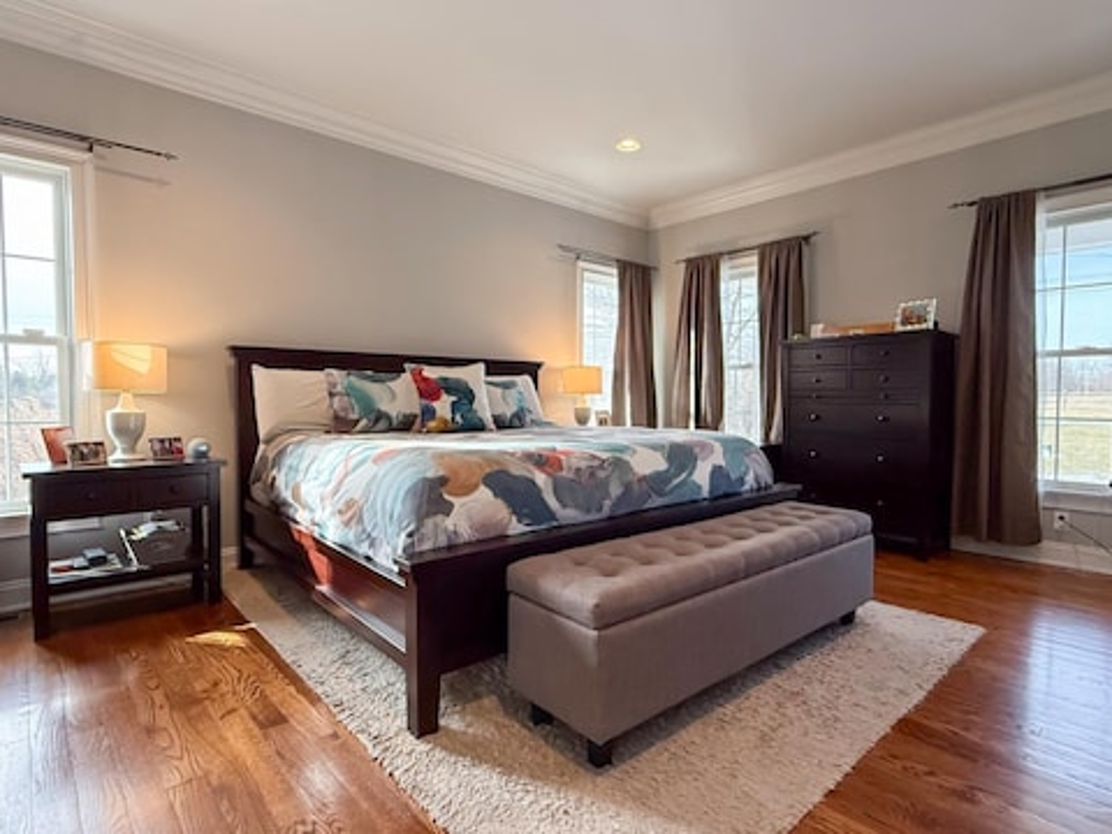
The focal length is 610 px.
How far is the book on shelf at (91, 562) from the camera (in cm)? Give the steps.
Edge pixels: (48, 570), (125, 558)
True size ≈ 35.5 cm
Apparent size = sqrt((125 - 48)^2 + (570 - 558)^2) = 78 px
Depth = focal length * true size / apparent size = 610 * 35.5 / 78 = 277.6 cm
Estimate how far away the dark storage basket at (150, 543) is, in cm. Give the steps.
Edge pixels: (123, 548), (190, 536)
True size ≈ 32.3 cm
Apparent size = sqrt((190 - 123)^2 + (548 - 536)^2) = 68 px
Depth = focal length * true size / apparent size = 610 * 32.3 / 68 = 289.8 cm
